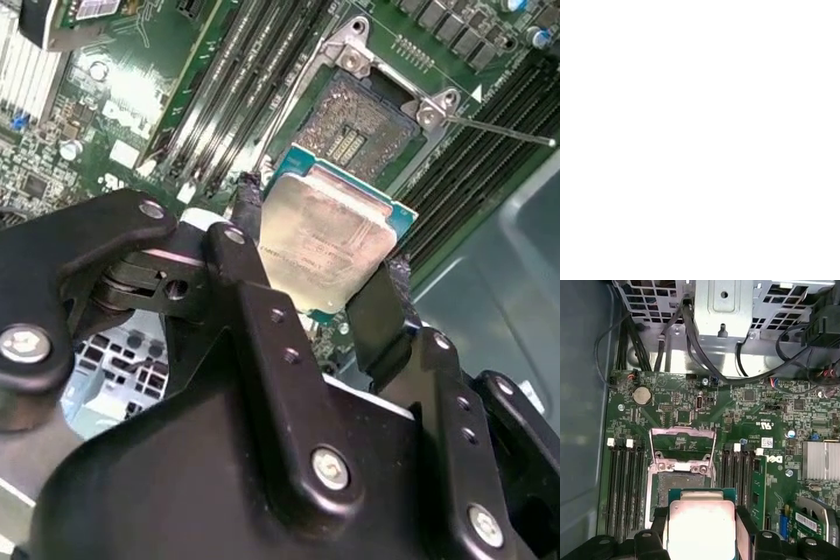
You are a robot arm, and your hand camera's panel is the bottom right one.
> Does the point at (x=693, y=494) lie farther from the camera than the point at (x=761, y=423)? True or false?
False
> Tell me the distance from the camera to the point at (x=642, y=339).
290 millimetres
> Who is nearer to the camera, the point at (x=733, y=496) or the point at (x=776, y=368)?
The point at (x=733, y=496)
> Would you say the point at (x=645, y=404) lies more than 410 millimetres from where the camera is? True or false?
False
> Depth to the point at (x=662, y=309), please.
252 millimetres
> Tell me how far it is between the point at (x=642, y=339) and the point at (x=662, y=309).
54 millimetres
